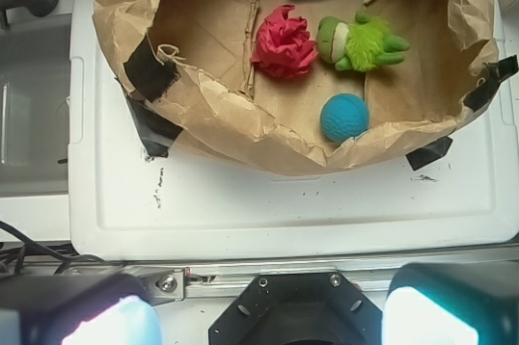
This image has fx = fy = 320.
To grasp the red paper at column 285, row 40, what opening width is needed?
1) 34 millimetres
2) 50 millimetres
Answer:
2
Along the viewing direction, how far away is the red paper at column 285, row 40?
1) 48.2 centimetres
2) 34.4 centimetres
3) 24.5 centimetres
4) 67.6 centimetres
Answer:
3
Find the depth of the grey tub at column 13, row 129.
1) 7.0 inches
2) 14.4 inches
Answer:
2
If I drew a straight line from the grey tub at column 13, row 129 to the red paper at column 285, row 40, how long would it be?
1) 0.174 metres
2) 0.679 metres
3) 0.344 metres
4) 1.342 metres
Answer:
3
